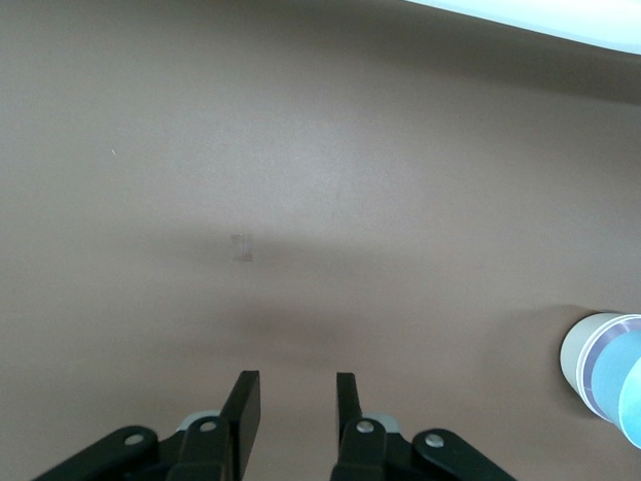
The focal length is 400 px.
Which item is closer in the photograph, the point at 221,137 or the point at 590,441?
the point at 221,137

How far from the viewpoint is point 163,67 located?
402 mm

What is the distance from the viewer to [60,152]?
40.3 centimetres

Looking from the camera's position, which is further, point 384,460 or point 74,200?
point 74,200

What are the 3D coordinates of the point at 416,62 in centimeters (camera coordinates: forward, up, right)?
(42.0, 18.8, 10.1)

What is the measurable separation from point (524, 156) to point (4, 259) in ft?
1.845

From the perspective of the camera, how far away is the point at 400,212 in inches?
17.05

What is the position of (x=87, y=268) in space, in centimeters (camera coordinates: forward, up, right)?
(41.5, -2.9, -24.3)

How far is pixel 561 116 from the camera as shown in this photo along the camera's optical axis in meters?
0.436

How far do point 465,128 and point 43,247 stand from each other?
0.462 meters

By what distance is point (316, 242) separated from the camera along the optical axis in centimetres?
43.0

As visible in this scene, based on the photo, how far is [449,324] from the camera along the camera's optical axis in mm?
449

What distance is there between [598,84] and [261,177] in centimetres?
38.3

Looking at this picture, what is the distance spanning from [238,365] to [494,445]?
1.038ft

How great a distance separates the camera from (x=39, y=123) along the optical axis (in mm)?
399

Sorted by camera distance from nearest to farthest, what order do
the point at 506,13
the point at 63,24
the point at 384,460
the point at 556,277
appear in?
the point at 384,460
the point at 63,24
the point at 506,13
the point at 556,277

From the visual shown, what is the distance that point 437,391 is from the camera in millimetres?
455

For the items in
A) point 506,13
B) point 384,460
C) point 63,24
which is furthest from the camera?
point 506,13

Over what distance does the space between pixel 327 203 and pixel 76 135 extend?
264 mm

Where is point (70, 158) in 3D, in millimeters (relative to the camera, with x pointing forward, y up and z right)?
(404, 84, -254)

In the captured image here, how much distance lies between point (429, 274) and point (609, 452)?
0.320 meters

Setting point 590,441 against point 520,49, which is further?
point 590,441

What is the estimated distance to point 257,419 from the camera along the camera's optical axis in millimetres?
179
